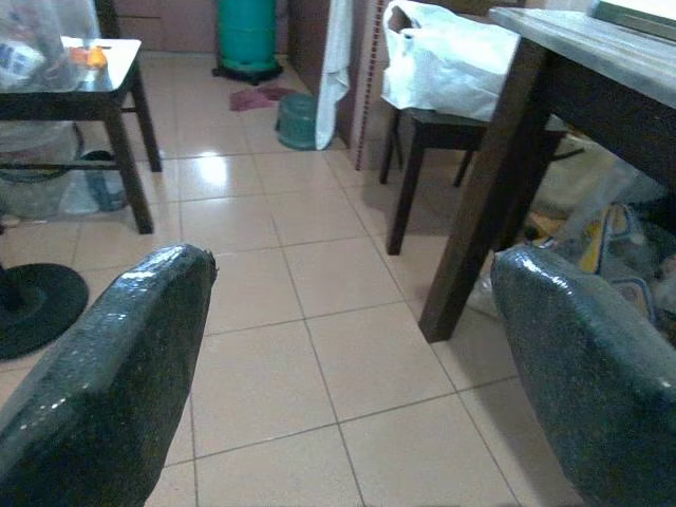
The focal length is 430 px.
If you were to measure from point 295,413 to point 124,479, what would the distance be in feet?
2.828

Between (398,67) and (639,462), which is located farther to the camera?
(398,67)

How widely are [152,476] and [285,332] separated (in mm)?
955

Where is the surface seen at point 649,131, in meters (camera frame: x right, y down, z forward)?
(0.345, -0.132, 0.484)

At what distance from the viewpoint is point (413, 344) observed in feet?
3.349

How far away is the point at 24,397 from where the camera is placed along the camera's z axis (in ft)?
0.185

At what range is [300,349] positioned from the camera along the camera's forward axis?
98.2 centimetres

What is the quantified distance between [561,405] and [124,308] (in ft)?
0.245

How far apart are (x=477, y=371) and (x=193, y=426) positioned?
0.621 meters

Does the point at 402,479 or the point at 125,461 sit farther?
the point at 402,479

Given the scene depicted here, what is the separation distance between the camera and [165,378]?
0.243 ft

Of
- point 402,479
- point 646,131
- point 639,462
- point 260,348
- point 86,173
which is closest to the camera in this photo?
point 639,462

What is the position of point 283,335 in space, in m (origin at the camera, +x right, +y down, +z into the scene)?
(-0.133, 0.201, 1.004)

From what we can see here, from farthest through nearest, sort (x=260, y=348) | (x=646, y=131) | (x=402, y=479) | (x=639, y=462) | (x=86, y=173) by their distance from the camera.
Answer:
(x=86, y=173) → (x=260, y=348) → (x=402, y=479) → (x=646, y=131) → (x=639, y=462)

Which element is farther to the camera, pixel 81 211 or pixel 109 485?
pixel 81 211

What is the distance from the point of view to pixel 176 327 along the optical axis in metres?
0.079

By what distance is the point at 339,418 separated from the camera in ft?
2.861

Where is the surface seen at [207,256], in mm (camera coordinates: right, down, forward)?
(-31, 2, 101)

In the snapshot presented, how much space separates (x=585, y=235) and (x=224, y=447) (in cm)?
87.7

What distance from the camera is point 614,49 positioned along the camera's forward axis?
1.663 ft

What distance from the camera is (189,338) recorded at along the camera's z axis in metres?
0.086

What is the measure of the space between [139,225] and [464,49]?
3.121 ft

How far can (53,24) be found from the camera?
856mm
